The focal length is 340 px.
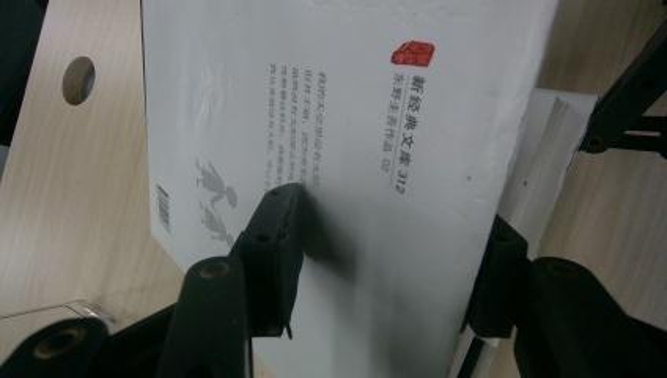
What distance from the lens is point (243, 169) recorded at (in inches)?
5.47

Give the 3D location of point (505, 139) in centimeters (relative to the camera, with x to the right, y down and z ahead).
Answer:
(3.2, -0.9, 6.3)

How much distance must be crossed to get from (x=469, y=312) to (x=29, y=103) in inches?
18.91

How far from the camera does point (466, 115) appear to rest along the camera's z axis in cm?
6.8

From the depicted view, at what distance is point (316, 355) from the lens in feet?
0.353

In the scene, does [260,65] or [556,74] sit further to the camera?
[556,74]

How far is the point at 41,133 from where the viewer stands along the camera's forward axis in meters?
0.356

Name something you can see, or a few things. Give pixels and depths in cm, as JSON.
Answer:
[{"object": "white book", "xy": [354, 142], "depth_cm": 8.7}]

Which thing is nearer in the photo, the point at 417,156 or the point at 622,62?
the point at 417,156

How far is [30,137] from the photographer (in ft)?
1.190

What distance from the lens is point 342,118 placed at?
3.52 inches

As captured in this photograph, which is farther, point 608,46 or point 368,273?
point 608,46

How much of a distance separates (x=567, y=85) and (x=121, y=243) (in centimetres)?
34.5

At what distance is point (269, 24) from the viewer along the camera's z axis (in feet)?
0.351

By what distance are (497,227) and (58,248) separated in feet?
1.305

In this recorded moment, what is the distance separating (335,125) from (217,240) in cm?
10.8

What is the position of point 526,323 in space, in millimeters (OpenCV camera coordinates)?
(39, 27, 69)

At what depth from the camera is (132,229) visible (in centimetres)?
29.2
